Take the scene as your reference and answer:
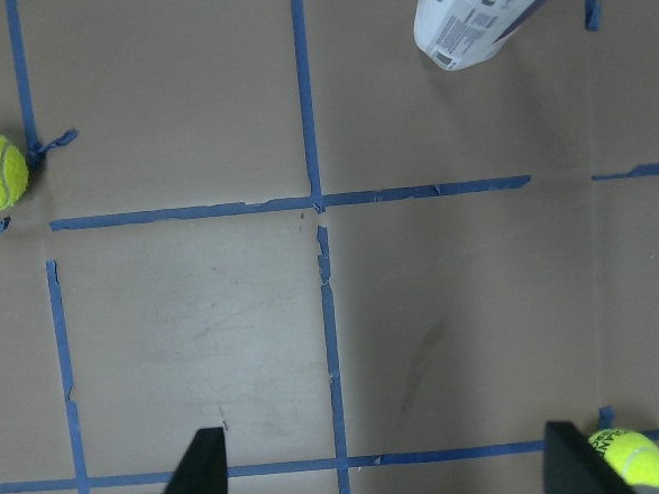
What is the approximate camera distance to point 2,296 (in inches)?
18.67

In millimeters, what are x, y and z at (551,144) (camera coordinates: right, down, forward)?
(192, -89, 444)

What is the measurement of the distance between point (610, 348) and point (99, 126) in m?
0.493

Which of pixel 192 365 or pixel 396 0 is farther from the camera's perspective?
pixel 192 365

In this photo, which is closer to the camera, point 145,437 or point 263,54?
point 263,54

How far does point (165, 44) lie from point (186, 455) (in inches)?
15.78

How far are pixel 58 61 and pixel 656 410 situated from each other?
61.4 centimetres

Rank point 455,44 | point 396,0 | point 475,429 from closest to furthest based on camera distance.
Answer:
point 455,44 < point 396,0 < point 475,429

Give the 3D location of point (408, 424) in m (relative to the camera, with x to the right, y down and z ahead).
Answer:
(0.072, 0.163, 0.475)

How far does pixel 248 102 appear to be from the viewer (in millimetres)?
449

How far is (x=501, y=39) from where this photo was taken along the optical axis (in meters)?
0.357

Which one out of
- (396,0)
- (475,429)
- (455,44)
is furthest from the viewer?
(475,429)

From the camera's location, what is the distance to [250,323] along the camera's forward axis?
470 mm

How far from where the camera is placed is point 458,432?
474 millimetres

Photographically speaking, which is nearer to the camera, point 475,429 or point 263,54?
point 263,54

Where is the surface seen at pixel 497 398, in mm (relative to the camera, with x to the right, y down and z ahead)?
(153, 138, 469)

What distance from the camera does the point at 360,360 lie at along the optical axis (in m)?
0.470

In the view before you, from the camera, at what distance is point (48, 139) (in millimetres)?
457

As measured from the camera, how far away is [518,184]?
1.472 feet

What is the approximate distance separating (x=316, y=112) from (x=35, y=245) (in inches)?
10.85

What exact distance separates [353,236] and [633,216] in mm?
247

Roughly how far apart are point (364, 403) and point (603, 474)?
1.224 ft

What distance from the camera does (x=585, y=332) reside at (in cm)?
46.0
